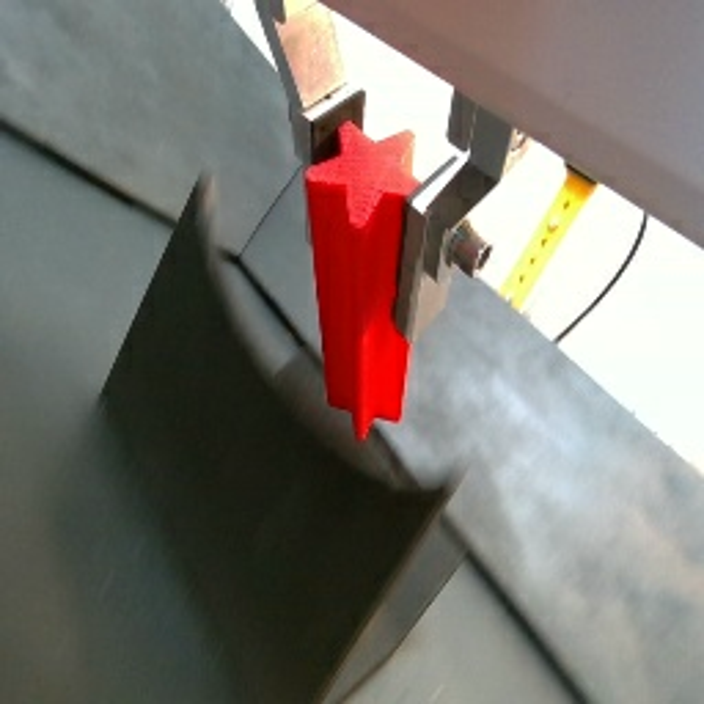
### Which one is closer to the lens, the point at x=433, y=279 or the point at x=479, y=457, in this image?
The point at x=433, y=279.

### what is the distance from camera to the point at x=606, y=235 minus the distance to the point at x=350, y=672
41.6cm.

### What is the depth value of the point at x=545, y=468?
34.2cm.

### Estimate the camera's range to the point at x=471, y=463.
34.2cm.

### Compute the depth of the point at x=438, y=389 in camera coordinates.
37.8cm.

